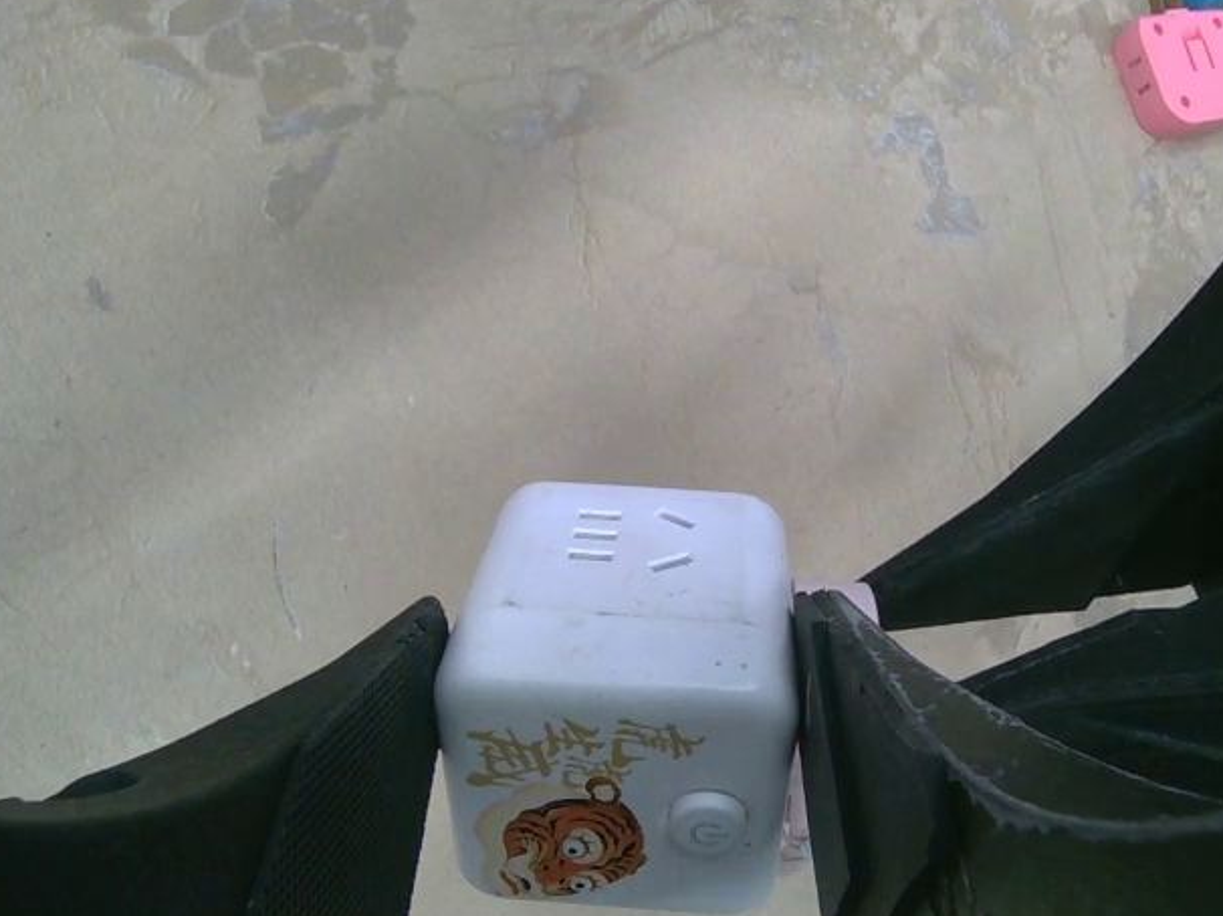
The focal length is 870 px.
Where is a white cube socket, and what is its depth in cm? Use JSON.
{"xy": [618, 697], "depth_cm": 12.7}
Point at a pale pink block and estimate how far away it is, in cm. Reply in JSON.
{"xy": [1183, 61], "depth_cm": 39.2}
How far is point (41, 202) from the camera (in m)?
0.246
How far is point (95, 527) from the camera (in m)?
0.237
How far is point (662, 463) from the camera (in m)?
0.294
